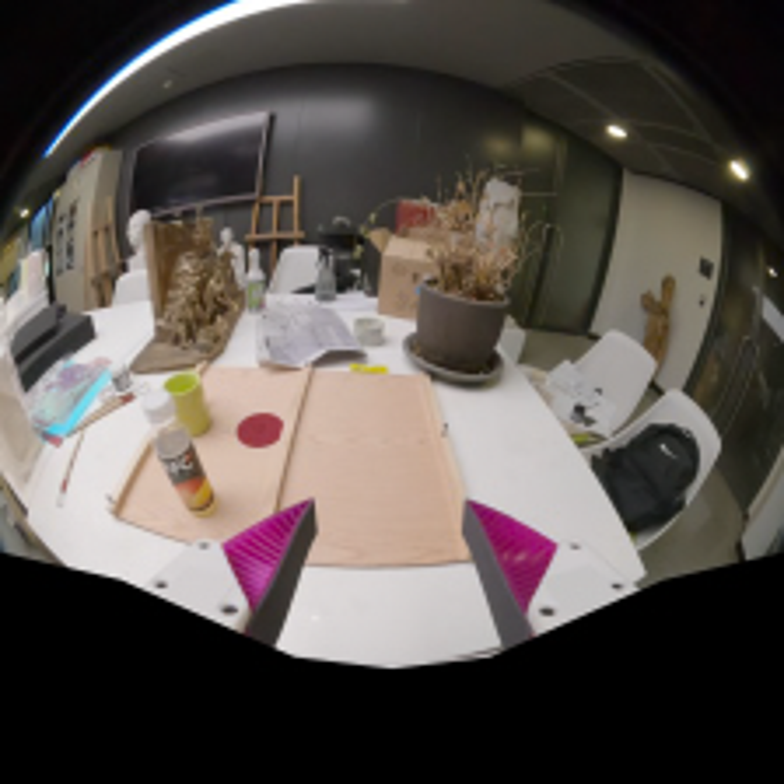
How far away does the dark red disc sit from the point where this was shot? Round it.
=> 0.51 m.
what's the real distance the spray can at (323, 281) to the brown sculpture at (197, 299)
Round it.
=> 0.48 m.
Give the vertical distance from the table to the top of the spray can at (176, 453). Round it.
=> 0.15 m.
